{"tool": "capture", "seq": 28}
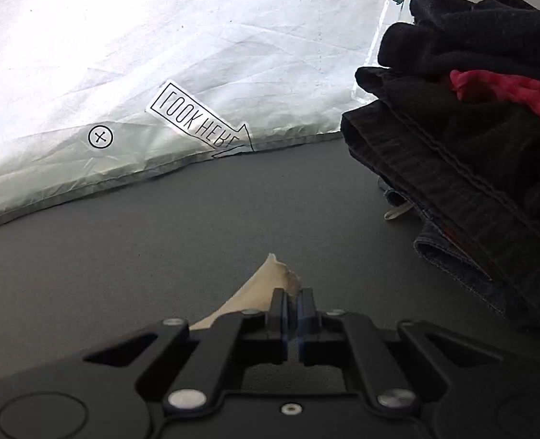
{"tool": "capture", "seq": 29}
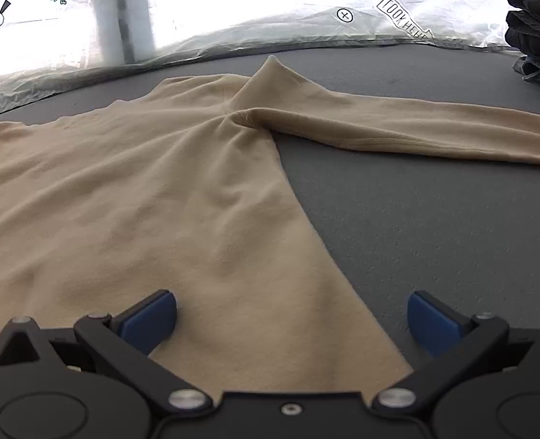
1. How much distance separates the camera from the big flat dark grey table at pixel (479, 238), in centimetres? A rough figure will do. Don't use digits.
Eighteen centimetres
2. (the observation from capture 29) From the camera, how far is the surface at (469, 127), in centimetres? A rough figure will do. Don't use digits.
Twenty-eight centimetres
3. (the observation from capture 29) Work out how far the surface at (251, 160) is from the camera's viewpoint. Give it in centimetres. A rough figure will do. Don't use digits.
Twenty-four centimetres
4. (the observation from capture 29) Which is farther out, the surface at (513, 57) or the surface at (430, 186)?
The surface at (513, 57)
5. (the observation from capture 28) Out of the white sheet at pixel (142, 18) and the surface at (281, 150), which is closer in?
The white sheet at pixel (142, 18)
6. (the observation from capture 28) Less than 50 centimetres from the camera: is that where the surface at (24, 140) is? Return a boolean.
True
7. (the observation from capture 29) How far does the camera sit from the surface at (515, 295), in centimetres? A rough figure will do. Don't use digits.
Fifteen centimetres
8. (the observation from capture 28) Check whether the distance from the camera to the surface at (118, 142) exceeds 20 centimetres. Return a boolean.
True
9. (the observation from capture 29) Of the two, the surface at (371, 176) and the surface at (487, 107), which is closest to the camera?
The surface at (371, 176)
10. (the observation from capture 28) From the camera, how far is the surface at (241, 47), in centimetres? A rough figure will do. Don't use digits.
Thirty-eight centimetres
